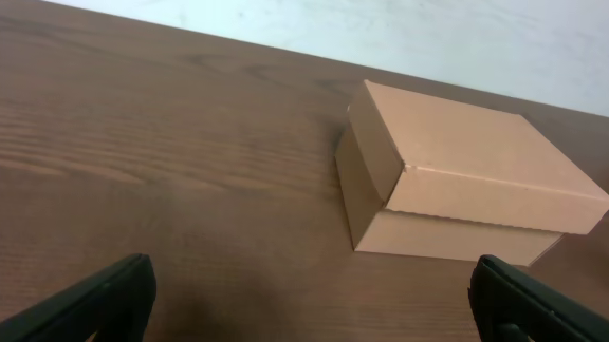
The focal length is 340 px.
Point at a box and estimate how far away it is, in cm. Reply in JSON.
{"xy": [463, 189], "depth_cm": 25.7}
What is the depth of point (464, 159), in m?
0.27
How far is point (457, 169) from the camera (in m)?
0.25
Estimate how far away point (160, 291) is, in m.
0.23
